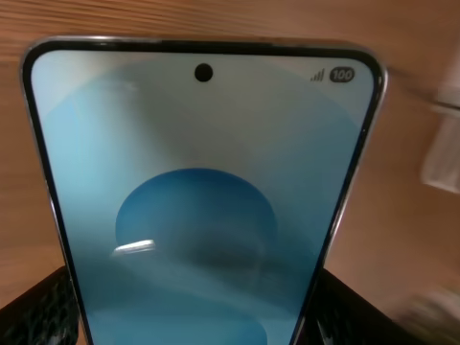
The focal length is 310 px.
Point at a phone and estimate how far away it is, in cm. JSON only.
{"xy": [202, 134], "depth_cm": 6.4}
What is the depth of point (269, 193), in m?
0.070
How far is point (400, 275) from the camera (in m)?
0.494
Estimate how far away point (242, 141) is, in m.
0.065
